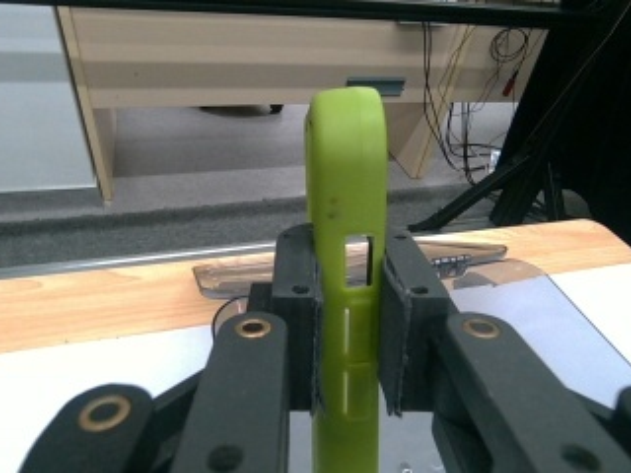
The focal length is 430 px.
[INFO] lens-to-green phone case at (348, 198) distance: 8.8cm.
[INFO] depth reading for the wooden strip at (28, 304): 35.9cm.
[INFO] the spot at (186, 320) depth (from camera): 36.9cm.
